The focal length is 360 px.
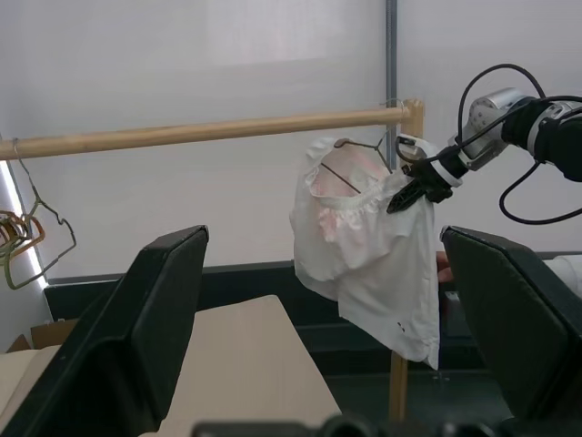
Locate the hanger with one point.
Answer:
[350, 166]

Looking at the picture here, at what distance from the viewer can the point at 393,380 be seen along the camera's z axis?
81.4cm

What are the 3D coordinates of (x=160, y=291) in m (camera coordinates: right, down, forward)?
(-0.025, 0.015, 0.071)

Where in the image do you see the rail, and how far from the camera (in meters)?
[199, 133], 0.624 meters

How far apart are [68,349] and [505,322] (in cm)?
8.6

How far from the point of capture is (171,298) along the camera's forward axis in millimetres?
77

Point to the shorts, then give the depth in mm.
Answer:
(368, 246), 604 mm

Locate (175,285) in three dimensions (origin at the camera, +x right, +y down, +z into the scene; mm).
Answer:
(-25, 15, 79)

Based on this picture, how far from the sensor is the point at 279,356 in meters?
0.534

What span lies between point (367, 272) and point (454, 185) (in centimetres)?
21.4

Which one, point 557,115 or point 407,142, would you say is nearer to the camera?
point 557,115

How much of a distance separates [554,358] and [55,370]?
0.286 feet

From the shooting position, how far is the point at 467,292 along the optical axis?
94 mm

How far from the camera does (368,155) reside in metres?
0.650

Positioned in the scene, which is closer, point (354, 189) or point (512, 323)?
point (512, 323)

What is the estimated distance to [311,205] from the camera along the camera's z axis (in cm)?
65.1

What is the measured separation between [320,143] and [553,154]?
368 millimetres

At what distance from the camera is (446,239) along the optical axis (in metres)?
0.107

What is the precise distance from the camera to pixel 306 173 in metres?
0.663

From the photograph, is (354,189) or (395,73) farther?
(395,73)
